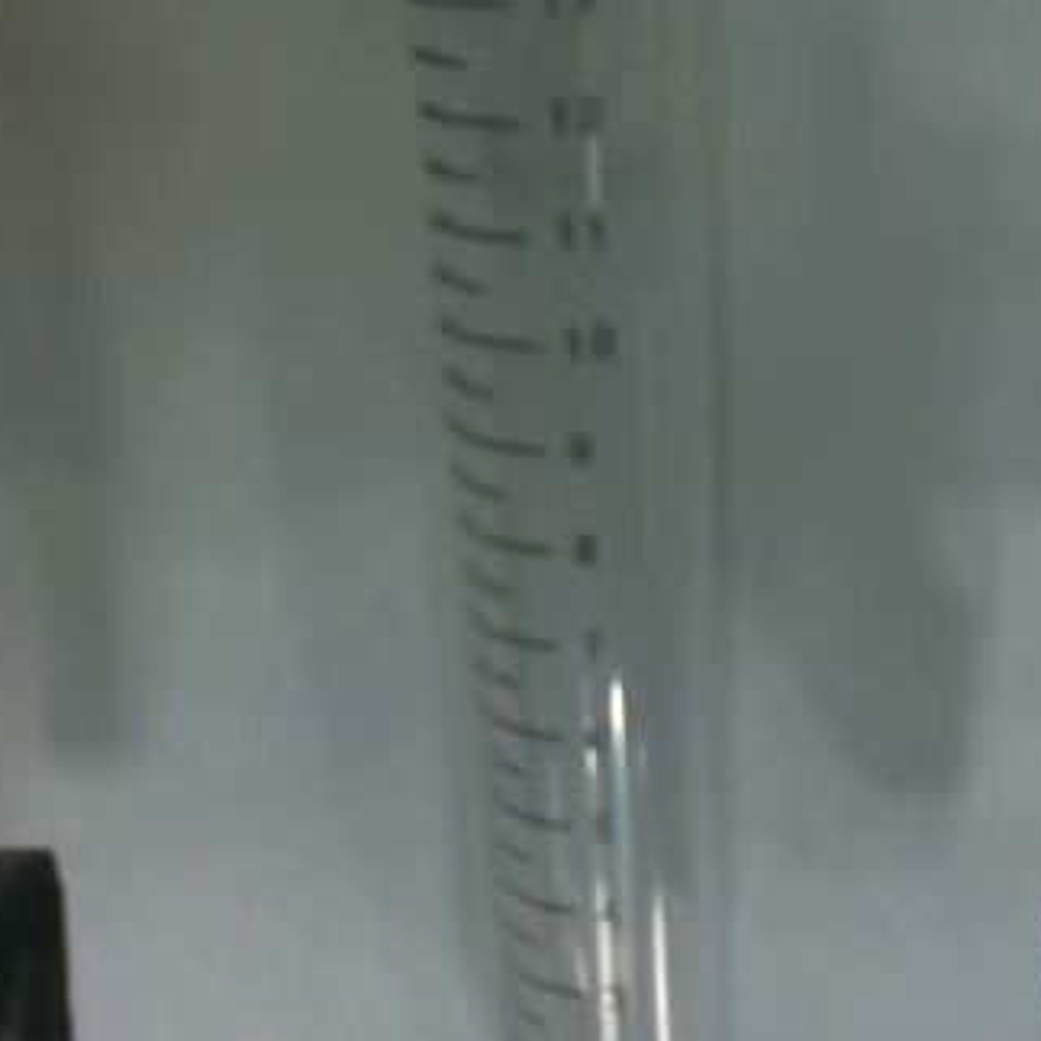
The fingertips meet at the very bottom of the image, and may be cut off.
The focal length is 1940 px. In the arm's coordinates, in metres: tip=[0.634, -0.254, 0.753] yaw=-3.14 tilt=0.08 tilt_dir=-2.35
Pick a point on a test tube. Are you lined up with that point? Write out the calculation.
Test tube: pixel (559, 520)
Where the gripper would land: (527, 783)
Offset right in the picture ~ 0.002 m
Offset up in the picture ~ 0.021 m
Picture right, in the arm's axes = (cos(yaw), sin(yaw)) = (cos(-3.14), sin(-3.14)) = (-1.000, -0.002)
Picture up, in the arm's axes = (-sin(yaw), cos(yaw)) = (0.002, -1.000)
Move = offset right * picture right + offset up * picture up = 0.002 * (-1.000, -0.002) + 0.021 * (0.002, -1.000) = (-0.002, -0.021) m
Goal = tip + move = (0.634, -0.254) + (-0.002, -0.021) = (0.632, -0.275) m
Distance to move = sqrt((-0.002)**2 + (-0.021)**2) = 0.021 m
Lined up (within 0.02 m)? 0.021 >= 0.02, so no
